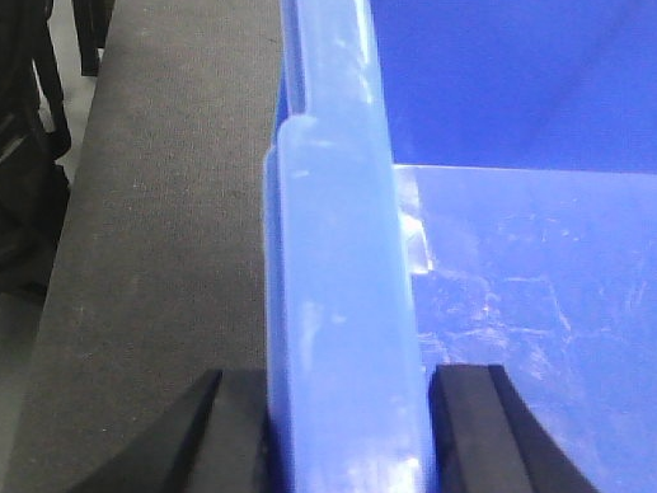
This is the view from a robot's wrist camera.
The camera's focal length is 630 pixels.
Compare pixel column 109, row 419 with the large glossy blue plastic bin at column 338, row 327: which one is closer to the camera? the large glossy blue plastic bin at column 338, row 327
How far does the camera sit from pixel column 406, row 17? 0.235 meters
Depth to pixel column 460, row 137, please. 0.316 meters
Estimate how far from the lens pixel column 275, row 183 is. 0.097 meters
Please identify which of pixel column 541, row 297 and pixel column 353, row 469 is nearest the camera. pixel column 353, row 469
